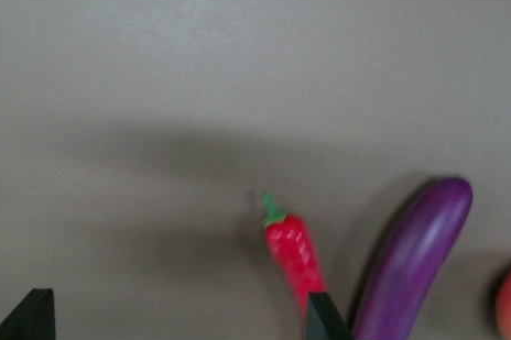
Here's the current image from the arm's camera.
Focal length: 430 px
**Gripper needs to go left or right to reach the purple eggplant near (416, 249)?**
Right

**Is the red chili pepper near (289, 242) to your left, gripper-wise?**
No

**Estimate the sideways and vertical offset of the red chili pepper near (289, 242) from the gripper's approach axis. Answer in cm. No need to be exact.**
Right by 7cm, then down by 3cm

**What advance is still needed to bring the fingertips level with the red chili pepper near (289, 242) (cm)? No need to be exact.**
Around 15cm

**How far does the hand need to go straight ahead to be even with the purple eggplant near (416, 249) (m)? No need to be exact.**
Around 0.13m

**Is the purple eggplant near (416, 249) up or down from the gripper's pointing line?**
Down

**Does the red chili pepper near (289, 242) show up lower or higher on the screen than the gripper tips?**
Higher

